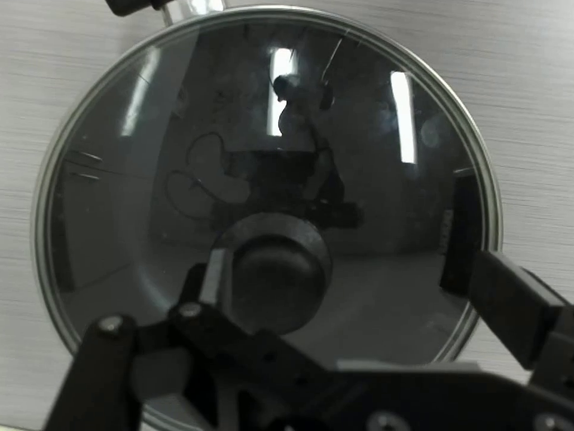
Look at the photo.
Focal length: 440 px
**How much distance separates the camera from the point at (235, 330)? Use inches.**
About 4.2 inches.

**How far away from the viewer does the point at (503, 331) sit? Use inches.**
About 5.6 inches.

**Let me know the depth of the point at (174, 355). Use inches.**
About 4.4 inches.

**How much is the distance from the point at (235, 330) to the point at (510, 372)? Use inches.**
About 14.8 inches.

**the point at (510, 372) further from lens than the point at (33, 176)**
Yes.

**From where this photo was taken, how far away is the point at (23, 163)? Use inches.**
About 13.0 inches.

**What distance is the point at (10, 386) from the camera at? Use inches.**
About 14.6 inches.

